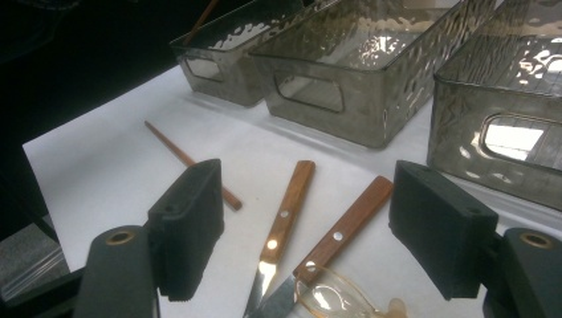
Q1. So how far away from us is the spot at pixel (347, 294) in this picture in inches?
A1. around 6.7 in

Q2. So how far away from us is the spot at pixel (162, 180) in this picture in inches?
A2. around 11.8 in

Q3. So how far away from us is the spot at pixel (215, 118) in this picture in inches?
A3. around 14.7 in

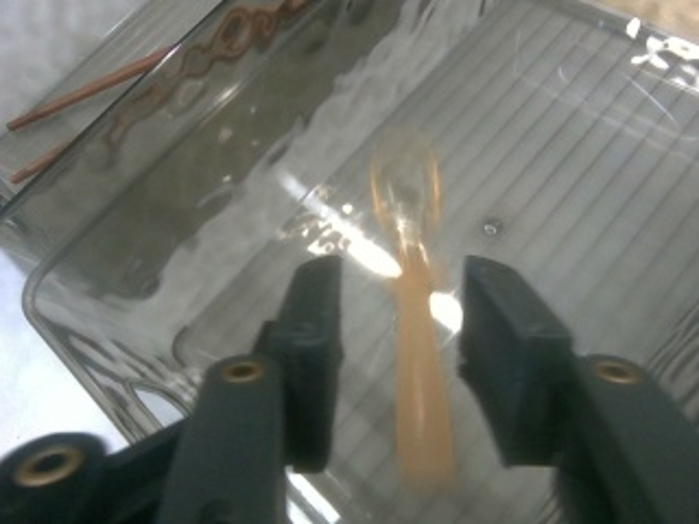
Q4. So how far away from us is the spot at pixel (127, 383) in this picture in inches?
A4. around 5.7 in

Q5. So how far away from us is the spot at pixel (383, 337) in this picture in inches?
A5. around 7.4 in

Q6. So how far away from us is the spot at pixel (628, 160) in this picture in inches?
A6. around 7.7 in

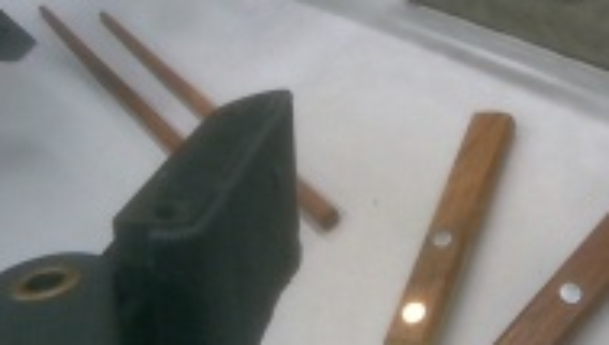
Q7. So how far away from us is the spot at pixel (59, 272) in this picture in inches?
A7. around 2.9 in

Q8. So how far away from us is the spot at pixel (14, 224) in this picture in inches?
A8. around 12.5 in

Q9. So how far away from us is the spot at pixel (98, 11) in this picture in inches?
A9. around 17.4 in

